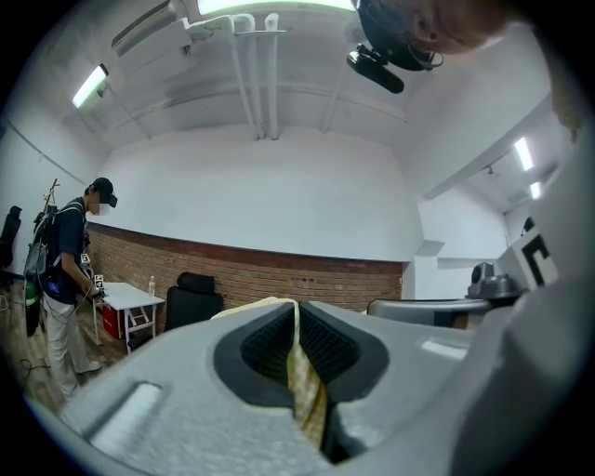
In this picture, how far from the camera is the spot at pixel (411,224)?
1.29 metres
Tell me the distance from the viewpoint to the spot at pixel (291,257).
1.31 metres
The spot at pixel (276,142) — depth?
1.48 metres
The spot at pixel (271,167) is how far from the camera?
1.39 metres
Need depth of the spot at pixel (198,296) from the camera.
1.01 metres
How far is the spot at pixel (357,186) from me, looking through this camera?
1.42 metres
